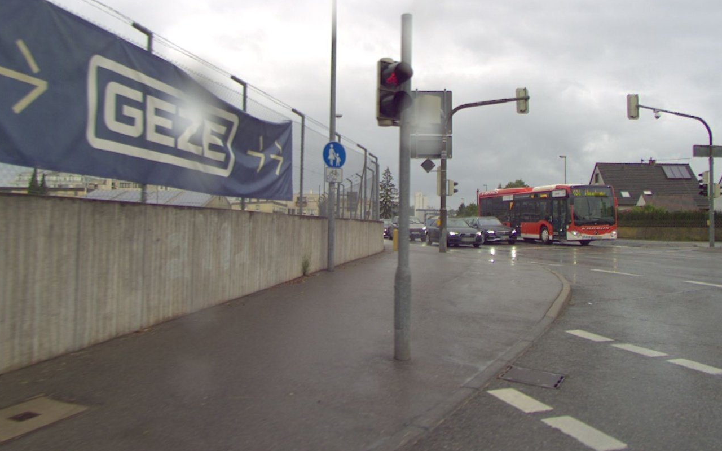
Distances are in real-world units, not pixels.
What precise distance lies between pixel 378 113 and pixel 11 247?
11.1 feet

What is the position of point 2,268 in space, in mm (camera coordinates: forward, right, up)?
(4395, -2909, -338)

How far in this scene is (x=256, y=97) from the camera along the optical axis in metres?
8.89

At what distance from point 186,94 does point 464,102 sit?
16711 mm

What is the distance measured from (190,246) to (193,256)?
15 centimetres

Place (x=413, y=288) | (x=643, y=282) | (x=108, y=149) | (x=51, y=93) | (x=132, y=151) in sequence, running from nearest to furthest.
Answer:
(x=51, y=93)
(x=108, y=149)
(x=132, y=151)
(x=413, y=288)
(x=643, y=282)

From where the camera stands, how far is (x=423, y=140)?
22.3m

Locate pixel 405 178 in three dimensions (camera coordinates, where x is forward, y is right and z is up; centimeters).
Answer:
(547, 43, 44)

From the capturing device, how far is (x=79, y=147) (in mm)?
5297

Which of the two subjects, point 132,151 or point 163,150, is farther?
point 163,150

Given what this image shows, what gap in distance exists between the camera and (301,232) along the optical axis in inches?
420

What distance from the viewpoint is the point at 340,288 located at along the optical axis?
932cm

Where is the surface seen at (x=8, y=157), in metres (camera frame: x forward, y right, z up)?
(4.51, -2.96, 0.55)

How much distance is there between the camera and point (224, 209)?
25.6 ft

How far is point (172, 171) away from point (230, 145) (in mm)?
1616

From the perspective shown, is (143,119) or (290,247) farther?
(290,247)

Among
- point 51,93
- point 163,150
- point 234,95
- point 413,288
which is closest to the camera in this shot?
point 51,93

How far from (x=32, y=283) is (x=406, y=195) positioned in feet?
11.3

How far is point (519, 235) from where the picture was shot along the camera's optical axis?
101 feet

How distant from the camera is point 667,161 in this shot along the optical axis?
82.1 m

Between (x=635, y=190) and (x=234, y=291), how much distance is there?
263 ft

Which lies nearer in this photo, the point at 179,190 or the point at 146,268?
the point at 146,268

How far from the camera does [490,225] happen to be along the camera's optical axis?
31.1 metres
